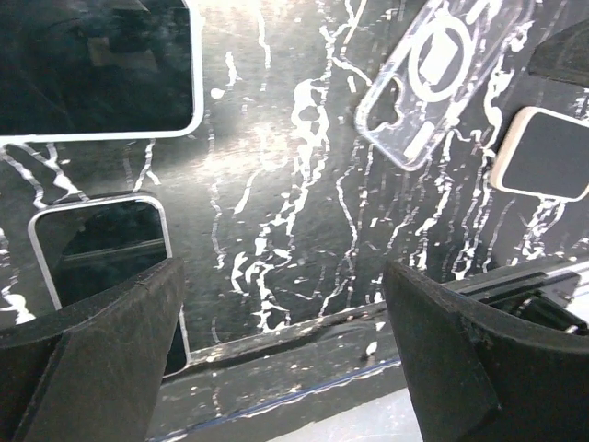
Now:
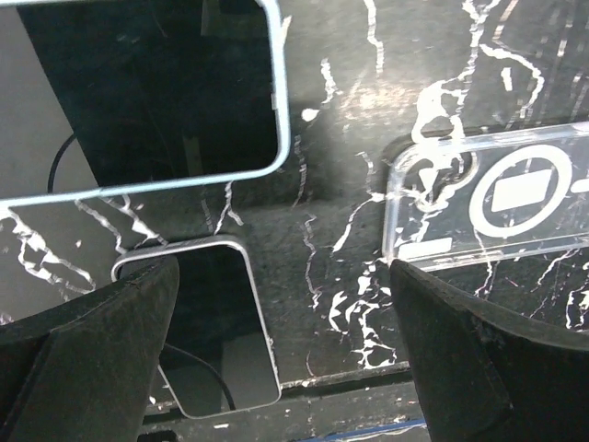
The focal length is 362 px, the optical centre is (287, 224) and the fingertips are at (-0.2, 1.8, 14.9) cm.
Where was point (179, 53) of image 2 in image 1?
[119, 27]
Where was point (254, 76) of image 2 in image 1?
[178, 54]
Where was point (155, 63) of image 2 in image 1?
[98, 32]
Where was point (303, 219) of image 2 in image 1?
[210, 182]
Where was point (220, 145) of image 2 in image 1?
[146, 107]
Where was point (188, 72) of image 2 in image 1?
[125, 43]
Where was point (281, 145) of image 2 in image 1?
[195, 111]
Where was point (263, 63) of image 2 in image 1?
[185, 44]
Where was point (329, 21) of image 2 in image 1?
[231, 25]
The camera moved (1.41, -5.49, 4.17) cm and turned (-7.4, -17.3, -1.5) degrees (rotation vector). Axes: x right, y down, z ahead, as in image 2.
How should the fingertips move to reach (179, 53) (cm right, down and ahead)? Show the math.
Same point in image 1: (119, 27)
Lens distortion: small
Without the rotation = (119, 27) rotated by (7.4, 17.3, 1.5) degrees = (236, -20)
Shift in y = -20 - 53 = -73 px
Pixels from centre = -20 - 224 = -244 px
Depth = (focal length * move down - pixels from centre * move ahead) / shift = (362 * (-5.49) - (-244) * 4.17) / (-73) = (-1987.38 - (-1017.48)) / (-73) = -969.9 / (-73) = 13.3 cm
Right of the camera = (x - centre x) * depth / focal length = (179 - 287) * 13.3 / 362 = -4.0 cm
Down from the camera = (y - centre y) * depth / focal length = (53 - 224) * 13.3 / 362 = -6.3 cm
From the fingertips = (right, down, depth) - fingertips = (-4.0, -6.3, 13.3) - (-0.2, 1.8, 14.9) = (-3.8, -8.1, -1.6) cm
Between the fingers? no
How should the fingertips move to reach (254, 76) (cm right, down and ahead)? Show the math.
Same point in image 1: (178, 54)
Lens distortion: small
Without the rotation = (178, 54) rotated by (7.4, 17.3, 1.5) degrees = (292, 0)
Shift in y = 0 - 76 = -76 px
Pixels from centre = 0 - 224 = -224 px
Depth = (focal length * move down - pixels from centre * move ahead) / shift = (362 * (-5.49) - (-224) * 4.17) / (-76) = (-1987.38 - (-934.08)) / (-76) = -1053.3 / (-76) = 13.9 cm
Right of the camera = (x - centre x) * depth / focal length = (254 - 287) * 13.9 / 362 = -1.3 cm
Down from the camera = (y - centre y) * depth / focal length = (76 - 224) * 13.9 / 362 = -5.7 cm
From the fingertips = (right, down, depth) - fingertips = (-1.3, -5.7, 13.9) - (-0.2, 1.8, 14.9) = (-1.1, -7.5, -1.0) cm
Between the fingers? no
